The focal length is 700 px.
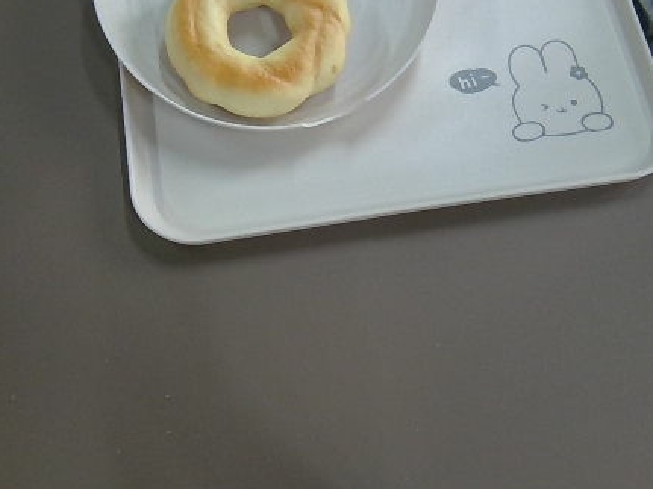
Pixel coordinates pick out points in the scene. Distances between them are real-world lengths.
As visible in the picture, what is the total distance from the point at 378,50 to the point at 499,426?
220mm

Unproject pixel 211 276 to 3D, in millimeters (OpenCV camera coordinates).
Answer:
(-61, 17, 374)

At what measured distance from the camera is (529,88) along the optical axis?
41.7 cm

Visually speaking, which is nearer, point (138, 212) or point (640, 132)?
point (138, 212)

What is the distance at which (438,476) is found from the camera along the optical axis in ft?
1.142

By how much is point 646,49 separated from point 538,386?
0.210 m

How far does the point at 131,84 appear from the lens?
402mm

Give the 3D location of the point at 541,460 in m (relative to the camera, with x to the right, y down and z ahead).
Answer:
(0.107, 0.107, 0.352)

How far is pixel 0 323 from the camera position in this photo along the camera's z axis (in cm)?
36.1

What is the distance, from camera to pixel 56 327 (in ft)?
1.186

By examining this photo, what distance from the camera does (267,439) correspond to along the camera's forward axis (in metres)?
0.349

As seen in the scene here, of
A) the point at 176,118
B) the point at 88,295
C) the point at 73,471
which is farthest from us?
the point at 176,118

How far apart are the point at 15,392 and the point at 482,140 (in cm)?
28.4

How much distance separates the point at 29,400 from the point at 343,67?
0.815 ft

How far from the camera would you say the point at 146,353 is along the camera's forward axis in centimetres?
35.9

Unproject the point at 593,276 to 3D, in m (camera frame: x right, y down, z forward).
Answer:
(0.144, 0.017, 0.384)

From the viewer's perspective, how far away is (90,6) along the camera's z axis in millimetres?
421

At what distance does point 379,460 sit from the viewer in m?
0.349

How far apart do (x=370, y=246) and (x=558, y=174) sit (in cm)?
11.5

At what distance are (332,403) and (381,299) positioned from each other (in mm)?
60

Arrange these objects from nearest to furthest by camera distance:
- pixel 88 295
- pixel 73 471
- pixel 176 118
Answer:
pixel 73 471 < pixel 88 295 < pixel 176 118

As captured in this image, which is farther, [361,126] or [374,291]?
[361,126]

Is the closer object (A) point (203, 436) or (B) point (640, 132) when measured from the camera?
(A) point (203, 436)
